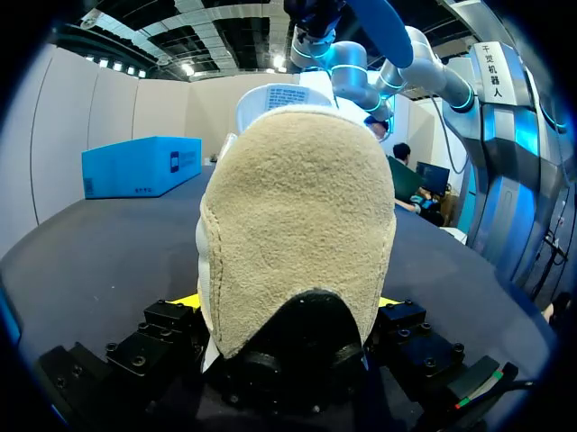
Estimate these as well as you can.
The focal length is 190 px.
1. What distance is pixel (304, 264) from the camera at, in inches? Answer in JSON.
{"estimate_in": 2.1}
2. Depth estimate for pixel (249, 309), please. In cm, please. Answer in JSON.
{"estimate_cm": 5.2}
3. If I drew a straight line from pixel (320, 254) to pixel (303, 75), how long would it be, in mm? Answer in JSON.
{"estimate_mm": 2378}
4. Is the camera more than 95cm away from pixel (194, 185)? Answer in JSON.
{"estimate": false}
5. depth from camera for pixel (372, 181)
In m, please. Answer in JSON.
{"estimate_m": 0.053}
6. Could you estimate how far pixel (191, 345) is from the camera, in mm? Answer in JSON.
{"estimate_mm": 62}
